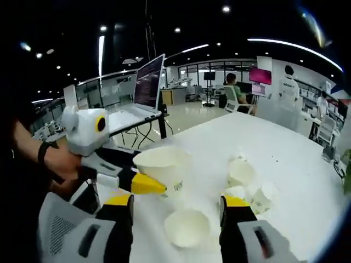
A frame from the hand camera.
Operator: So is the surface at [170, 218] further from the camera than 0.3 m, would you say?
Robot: nope
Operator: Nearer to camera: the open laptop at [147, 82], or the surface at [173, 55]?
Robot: the open laptop at [147, 82]
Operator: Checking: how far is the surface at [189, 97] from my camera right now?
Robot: about 4.84 m
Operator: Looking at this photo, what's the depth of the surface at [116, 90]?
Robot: about 4.39 m
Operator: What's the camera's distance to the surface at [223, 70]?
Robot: about 4.25 m
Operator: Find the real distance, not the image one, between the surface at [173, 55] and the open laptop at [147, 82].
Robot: about 4.73 m
